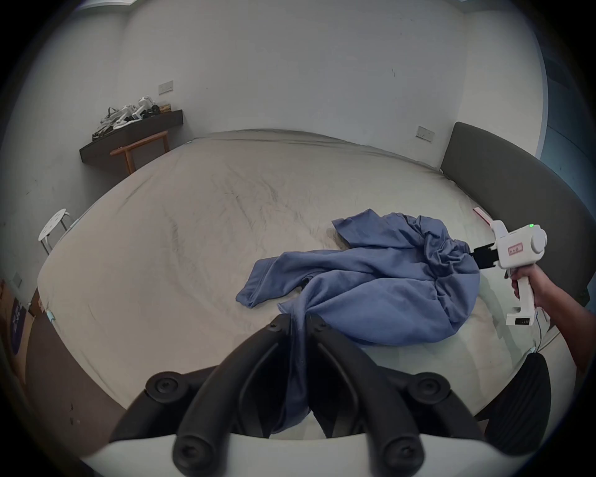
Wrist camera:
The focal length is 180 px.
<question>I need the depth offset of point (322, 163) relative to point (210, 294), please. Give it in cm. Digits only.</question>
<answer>45.4</answer>
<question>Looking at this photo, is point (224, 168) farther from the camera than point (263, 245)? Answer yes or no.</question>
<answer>yes</answer>
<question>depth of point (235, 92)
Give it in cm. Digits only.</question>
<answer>95.1</answer>
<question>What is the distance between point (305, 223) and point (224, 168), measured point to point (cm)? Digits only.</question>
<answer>40.3</answer>
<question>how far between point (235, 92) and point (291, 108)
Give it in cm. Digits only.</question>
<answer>44.9</answer>
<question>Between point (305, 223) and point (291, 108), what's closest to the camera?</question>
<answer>point (305, 223)</answer>
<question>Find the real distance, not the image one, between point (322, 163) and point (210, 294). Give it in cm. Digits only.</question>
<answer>63.9</answer>
